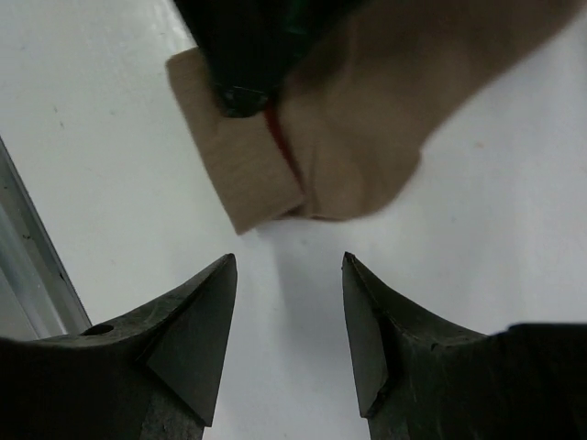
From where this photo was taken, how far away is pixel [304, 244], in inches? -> 7.8 inches
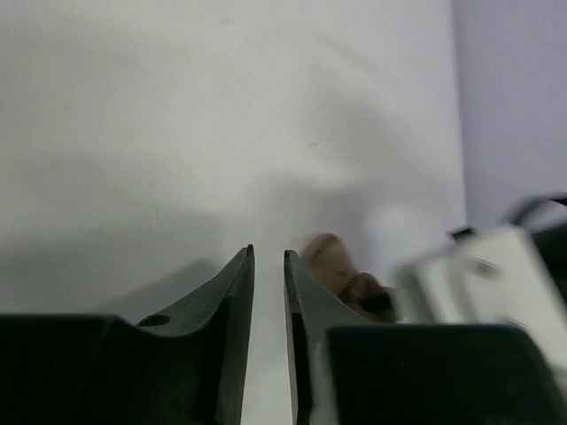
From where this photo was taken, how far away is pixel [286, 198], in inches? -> 9.4 inches
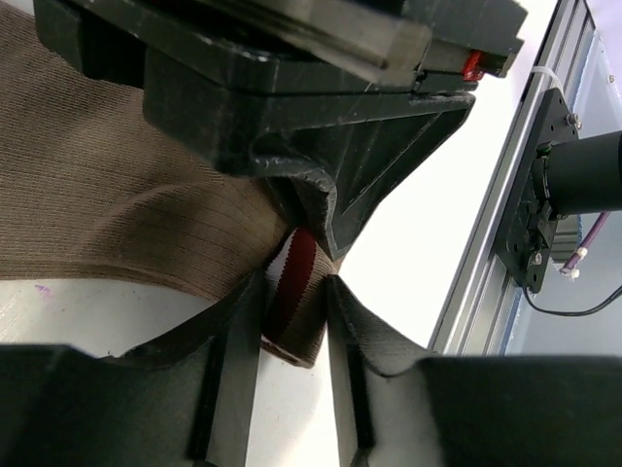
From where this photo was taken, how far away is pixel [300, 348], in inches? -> 5.6 inches
